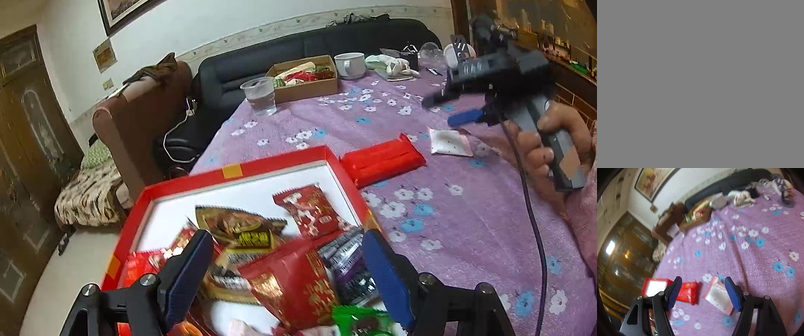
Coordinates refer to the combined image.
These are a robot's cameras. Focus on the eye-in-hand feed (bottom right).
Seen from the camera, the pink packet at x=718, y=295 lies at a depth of 0.13 metres.
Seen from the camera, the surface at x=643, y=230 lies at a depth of 2.42 metres.
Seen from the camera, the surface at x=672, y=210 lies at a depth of 1.22 metres.
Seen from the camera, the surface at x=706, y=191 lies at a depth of 1.00 metres.
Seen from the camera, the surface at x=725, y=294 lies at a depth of 0.12 metres.
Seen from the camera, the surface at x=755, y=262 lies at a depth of 0.13 metres.
